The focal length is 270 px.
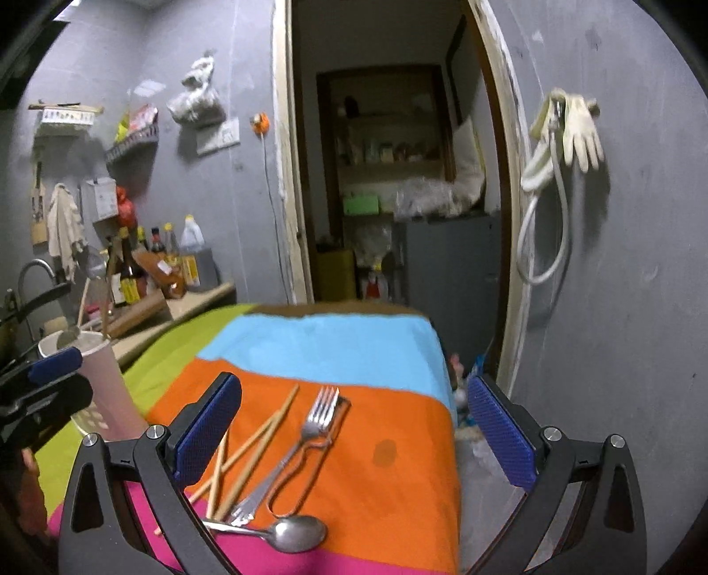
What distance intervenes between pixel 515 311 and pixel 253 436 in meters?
0.85

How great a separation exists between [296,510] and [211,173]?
91.6 centimetres

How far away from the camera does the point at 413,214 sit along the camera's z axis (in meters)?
1.21

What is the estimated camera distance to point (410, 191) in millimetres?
1210

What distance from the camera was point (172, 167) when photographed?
74.6 centimetres

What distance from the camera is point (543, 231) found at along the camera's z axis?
0.66 metres

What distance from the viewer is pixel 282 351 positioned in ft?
1.25

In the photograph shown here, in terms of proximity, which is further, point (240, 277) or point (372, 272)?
point (372, 272)

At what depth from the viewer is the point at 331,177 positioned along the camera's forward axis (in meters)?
1.84

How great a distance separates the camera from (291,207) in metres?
0.77

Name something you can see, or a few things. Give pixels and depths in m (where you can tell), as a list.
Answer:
- fork [316, 425]: 0.250 m
- spoon [294, 533]
- chopsticks [257, 447]: 0.222 m

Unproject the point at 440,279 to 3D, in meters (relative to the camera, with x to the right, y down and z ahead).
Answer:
(0.385, -0.069, 1.132)

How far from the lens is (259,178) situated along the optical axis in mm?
742

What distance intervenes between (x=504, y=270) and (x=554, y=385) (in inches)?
17.21

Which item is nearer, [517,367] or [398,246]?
[517,367]

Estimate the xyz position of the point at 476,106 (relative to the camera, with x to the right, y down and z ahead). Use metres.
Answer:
(0.703, -1.057, 1.134)

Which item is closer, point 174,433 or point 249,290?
point 174,433

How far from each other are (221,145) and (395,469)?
93.0 centimetres
